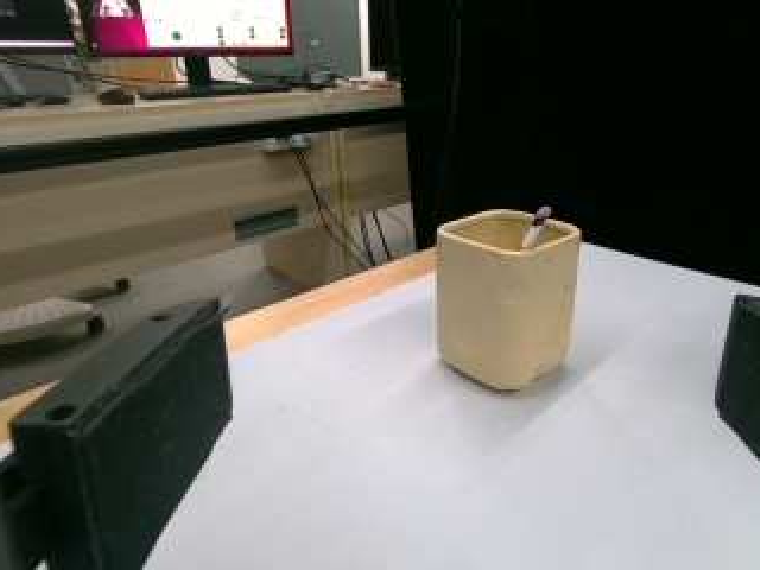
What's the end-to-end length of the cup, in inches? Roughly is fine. about 5 in
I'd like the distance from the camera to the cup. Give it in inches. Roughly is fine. about 13 in
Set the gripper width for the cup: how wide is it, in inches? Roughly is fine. about 4 in
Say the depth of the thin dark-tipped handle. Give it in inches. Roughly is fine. about 12 in
